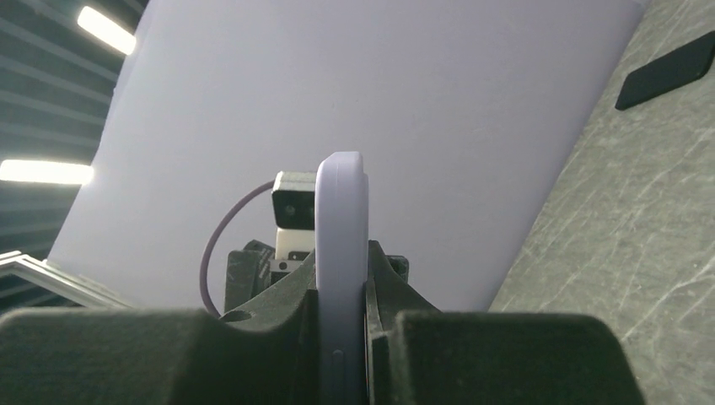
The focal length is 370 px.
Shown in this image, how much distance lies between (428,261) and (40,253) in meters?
2.836

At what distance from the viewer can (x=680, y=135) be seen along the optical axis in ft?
1.486

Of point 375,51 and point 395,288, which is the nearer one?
point 395,288

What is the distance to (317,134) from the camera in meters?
0.740

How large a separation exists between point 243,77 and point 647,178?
2.305 ft

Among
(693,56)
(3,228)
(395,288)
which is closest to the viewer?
(395,288)

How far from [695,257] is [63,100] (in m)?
2.724

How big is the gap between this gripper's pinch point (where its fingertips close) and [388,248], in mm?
615

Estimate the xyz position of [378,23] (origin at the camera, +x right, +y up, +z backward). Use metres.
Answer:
(0.028, 0.351, -0.720)

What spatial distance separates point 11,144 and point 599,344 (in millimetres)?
2643

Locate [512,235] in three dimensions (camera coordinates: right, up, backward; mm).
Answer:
(303, -72, -747)

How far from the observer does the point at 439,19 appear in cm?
71.7

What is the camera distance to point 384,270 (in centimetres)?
10.7

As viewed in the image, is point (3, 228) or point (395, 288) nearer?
point (395, 288)

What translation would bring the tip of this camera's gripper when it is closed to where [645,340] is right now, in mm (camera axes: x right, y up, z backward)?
(297, -126, -225)

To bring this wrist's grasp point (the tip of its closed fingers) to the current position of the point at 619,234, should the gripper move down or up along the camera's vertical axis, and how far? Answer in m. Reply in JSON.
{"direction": "down", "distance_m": 0.026}

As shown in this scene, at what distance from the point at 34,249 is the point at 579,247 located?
3.074 metres

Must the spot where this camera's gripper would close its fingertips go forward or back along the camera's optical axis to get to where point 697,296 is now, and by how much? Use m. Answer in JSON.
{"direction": "forward", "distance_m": 0.194}

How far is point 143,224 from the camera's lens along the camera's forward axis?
2.497 ft

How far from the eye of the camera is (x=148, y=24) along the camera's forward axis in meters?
0.733

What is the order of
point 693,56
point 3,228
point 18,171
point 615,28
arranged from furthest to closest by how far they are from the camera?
point 3,228 → point 18,171 → point 615,28 → point 693,56

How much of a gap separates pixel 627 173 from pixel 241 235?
26.86 inches

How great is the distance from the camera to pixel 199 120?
743 millimetres

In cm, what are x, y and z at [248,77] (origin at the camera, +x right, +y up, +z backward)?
(-23.3, 24.9, -73.4)

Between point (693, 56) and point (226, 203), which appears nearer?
point (693, 56)

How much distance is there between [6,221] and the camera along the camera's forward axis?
207.0 cm

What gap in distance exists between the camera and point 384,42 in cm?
72.3
